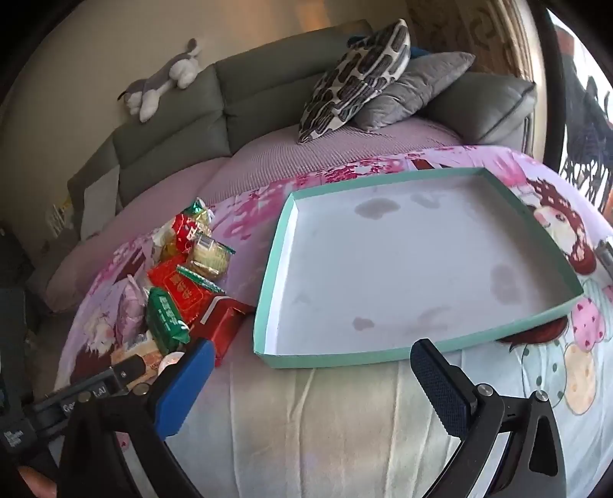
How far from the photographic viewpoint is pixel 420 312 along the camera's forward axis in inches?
6.97

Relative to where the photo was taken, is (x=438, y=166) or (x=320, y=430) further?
(x=438, y=166)

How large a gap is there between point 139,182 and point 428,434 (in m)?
1.42

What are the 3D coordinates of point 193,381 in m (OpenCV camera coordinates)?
(-0.049, 0.046, 0.082)

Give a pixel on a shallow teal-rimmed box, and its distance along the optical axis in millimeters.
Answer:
(452, 174), 265 millimeters

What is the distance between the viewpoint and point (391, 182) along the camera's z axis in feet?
0.95

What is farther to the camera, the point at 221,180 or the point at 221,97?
the point at 221,97

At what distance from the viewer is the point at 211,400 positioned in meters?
0.17

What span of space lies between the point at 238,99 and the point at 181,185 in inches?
19.65

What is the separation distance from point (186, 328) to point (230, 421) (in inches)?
3.97

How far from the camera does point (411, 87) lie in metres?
0.41

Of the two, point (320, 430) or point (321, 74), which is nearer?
point (320, 430)

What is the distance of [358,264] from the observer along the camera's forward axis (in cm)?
23.3

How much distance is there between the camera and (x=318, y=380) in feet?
0.54

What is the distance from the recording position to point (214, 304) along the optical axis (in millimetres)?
221

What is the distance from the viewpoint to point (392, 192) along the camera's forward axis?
11.64 inches

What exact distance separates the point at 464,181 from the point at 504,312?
0.21 m

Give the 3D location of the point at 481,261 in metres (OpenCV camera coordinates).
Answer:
(0.168, -0.009, 0.188)
